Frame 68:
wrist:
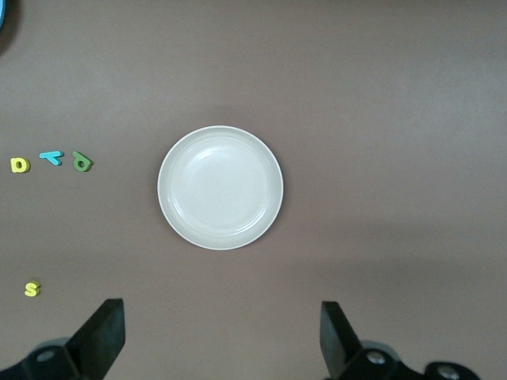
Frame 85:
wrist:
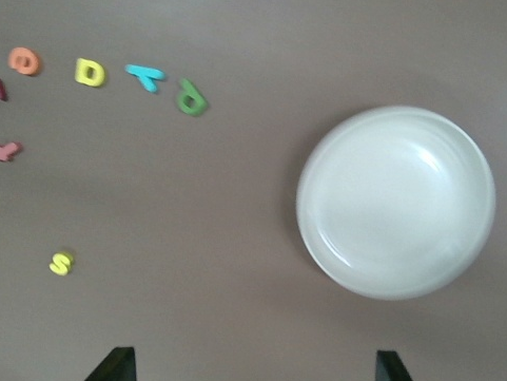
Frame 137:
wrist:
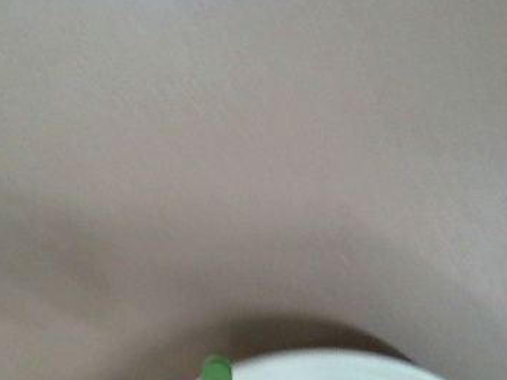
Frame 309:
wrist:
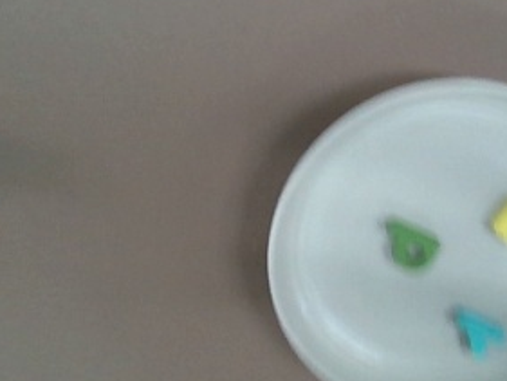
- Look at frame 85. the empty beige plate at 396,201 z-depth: 42.2 cm.
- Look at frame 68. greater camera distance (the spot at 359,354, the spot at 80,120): The spot at 80,120.
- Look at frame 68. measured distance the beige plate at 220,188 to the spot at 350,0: 35.7 cm.
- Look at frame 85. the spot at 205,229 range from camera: 45.6 cm.
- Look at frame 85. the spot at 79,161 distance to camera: 45.5 cm.
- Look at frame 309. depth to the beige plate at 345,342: 40.8 cm.
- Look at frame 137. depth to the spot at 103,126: 22.2 cm.
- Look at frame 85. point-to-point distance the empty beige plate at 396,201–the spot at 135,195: 28.2 cm.
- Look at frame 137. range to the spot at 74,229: 22.7 cm.
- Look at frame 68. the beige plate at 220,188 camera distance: 54.7 cm.
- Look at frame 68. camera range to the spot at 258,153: 53.2 cm.
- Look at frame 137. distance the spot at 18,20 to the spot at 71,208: 7.3 cm.
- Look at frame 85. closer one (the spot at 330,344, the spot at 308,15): The spot at 308,15.
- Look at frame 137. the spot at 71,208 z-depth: 22.6 cm.
